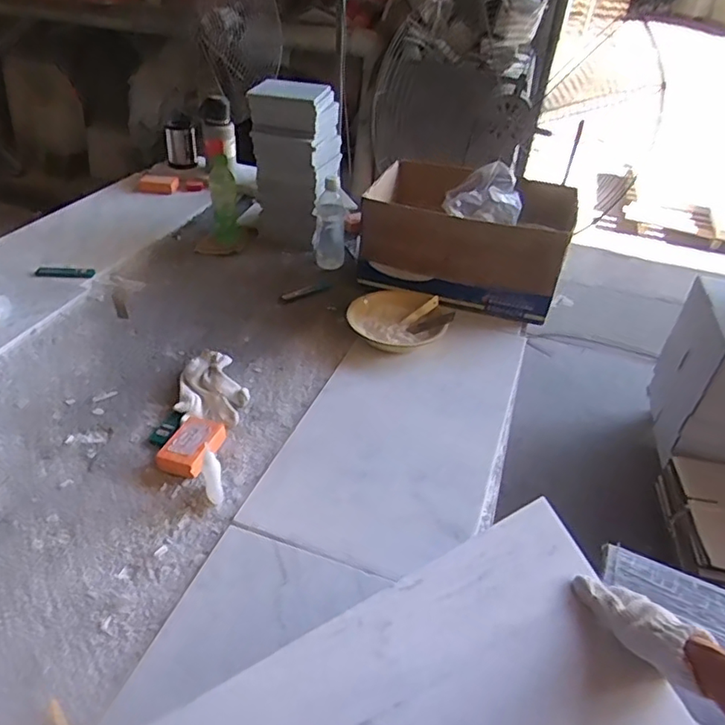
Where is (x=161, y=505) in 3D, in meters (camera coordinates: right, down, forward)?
(-0.273, 0.194, 0.780)

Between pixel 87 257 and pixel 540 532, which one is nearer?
pixel 540 532

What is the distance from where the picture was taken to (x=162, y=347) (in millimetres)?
1057

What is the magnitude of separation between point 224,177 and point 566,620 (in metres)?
1.171

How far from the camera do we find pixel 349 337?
108.3 centimetres

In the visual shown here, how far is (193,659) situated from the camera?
0.590 metres

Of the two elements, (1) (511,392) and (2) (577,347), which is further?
(2) (577,347)

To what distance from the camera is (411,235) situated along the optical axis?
1.105m

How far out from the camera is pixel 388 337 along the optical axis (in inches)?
41.20

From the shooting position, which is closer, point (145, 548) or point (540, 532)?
point (540, 532)

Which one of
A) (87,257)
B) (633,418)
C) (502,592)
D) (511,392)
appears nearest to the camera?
(502,592)

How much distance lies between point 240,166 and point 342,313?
0.857 m

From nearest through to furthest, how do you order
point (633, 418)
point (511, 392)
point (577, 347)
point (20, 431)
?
point (20, 431)
point (511, 392)
point (633, 418)
point (577, 347)

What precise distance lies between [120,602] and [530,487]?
1.695 m

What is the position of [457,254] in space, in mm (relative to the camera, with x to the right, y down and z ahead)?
(180, -204, 1088)

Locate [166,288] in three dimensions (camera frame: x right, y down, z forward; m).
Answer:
(-0.411, -0.155, 1.204)

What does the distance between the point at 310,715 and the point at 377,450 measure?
17.76 inches

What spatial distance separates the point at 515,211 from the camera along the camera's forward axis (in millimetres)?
1182

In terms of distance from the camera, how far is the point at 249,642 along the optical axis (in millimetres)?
614

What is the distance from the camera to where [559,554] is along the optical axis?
2.019 ft

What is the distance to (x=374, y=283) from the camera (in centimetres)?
120.8

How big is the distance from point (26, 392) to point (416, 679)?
0.778 meters

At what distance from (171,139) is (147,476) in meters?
1.268
